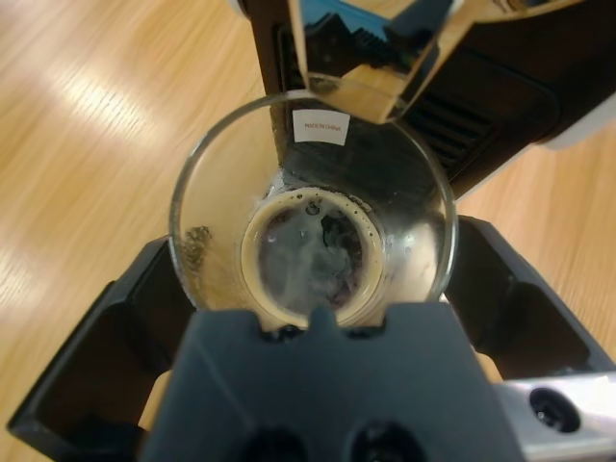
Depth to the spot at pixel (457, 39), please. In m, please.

0.057 m

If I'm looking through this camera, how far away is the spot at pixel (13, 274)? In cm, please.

16.8 cm

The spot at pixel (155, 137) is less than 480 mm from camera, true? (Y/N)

Y

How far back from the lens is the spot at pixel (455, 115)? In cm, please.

7.6 cm

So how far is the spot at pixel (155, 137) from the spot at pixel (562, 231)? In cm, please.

28.2 cm

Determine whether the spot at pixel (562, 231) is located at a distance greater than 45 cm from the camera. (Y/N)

N

